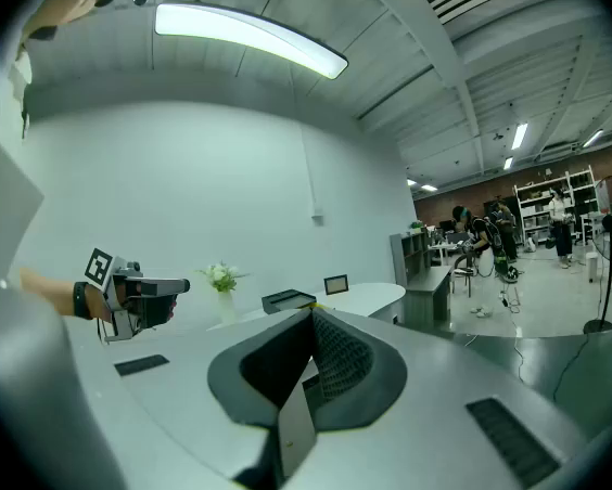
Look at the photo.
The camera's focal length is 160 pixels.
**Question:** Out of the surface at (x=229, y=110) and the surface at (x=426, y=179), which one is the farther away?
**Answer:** The surface at (x=426, y=179) is deeper.

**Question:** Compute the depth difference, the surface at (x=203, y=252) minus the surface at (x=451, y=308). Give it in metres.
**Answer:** Depth difference is -1.09 m.

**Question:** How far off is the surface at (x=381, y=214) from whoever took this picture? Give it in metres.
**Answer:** 1.73 m or so.

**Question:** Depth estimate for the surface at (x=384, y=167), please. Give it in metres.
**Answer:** The surface at (x=384, y=167) sits about 1.91 m away.

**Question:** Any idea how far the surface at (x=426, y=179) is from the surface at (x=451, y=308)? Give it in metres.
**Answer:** Around 3.49 m.

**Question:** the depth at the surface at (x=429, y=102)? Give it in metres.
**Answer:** Roughly 1.32 m from the viewpoint.

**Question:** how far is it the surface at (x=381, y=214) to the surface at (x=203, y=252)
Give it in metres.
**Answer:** 1.73 m or so.

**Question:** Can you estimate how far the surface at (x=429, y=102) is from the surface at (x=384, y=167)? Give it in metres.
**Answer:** I get 1.11 m.

